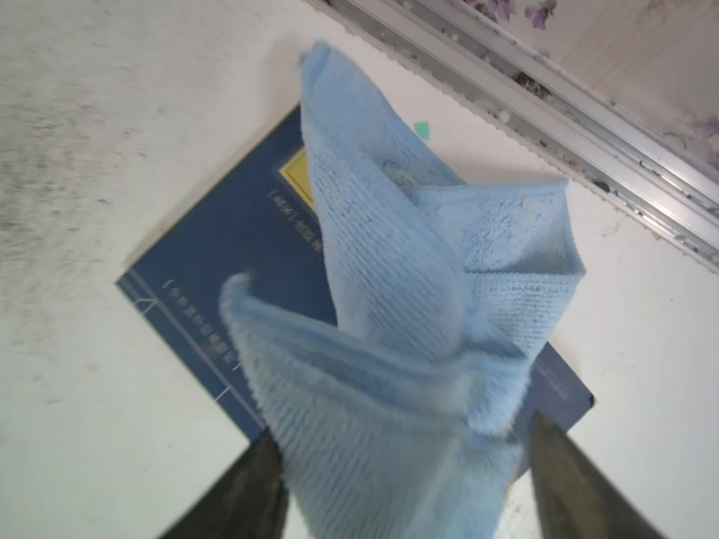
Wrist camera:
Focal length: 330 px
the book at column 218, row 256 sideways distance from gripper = 88 millimeters left.
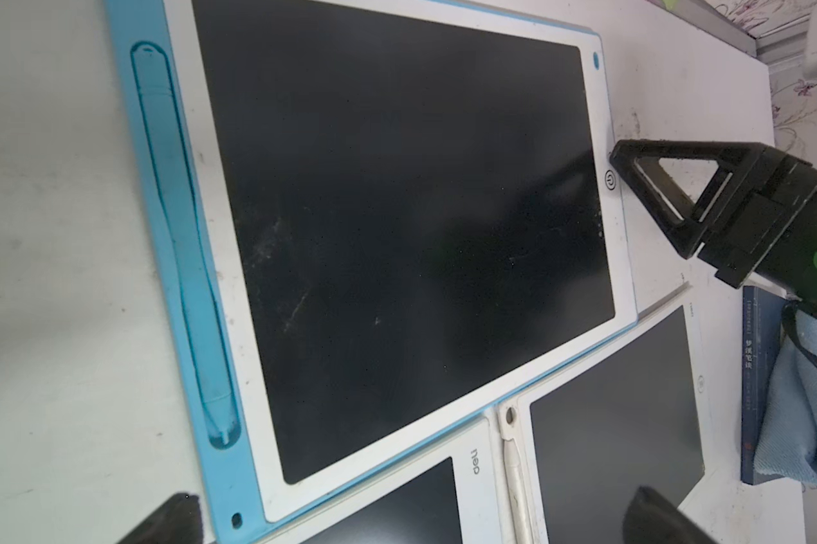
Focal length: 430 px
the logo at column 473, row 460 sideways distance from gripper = 29 millimeters right.
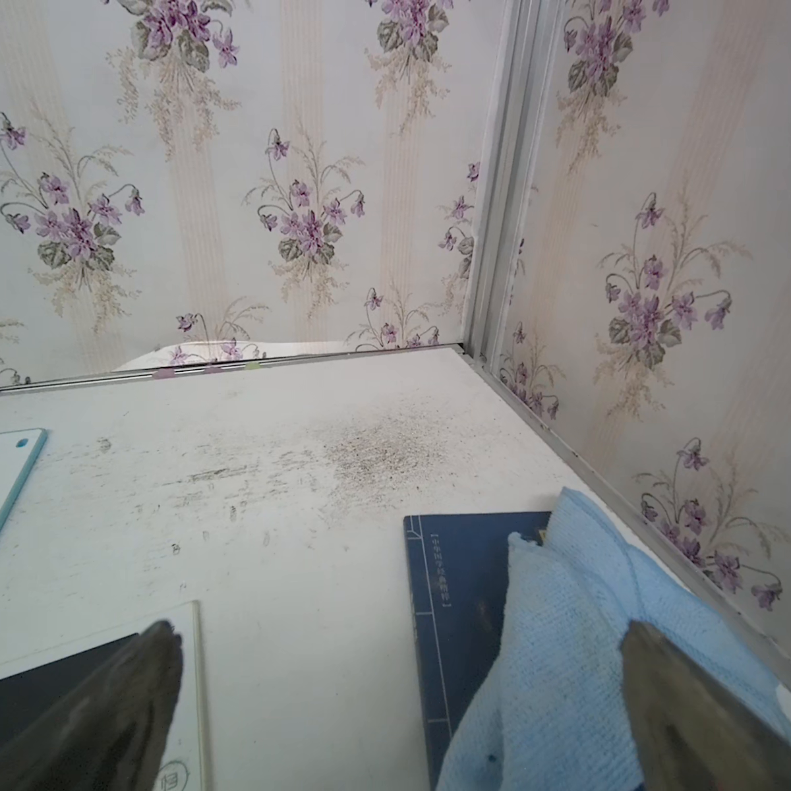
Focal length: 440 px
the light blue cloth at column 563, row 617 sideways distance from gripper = 73 millimeters right.
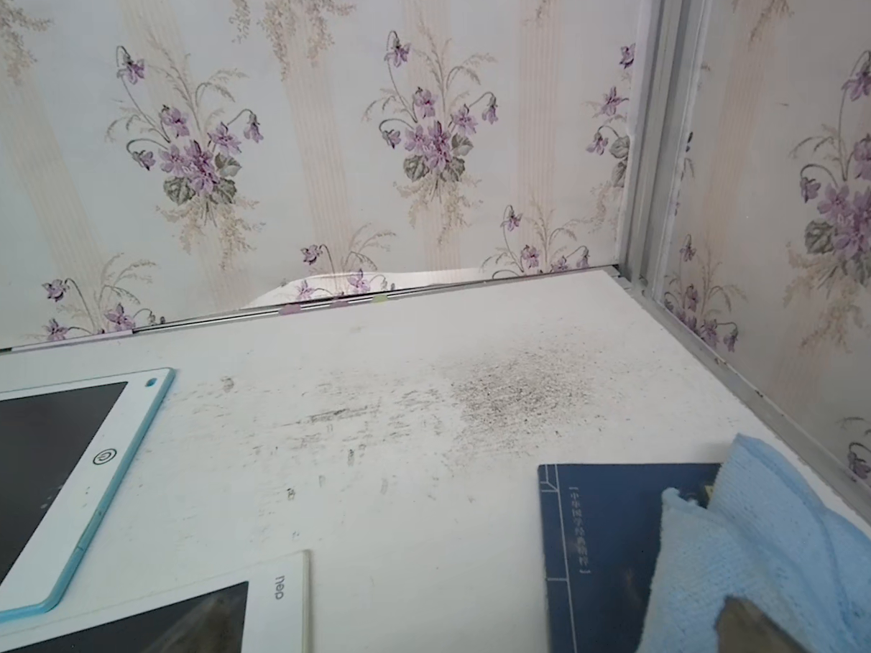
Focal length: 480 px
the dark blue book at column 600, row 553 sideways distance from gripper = 64 millimeters right.
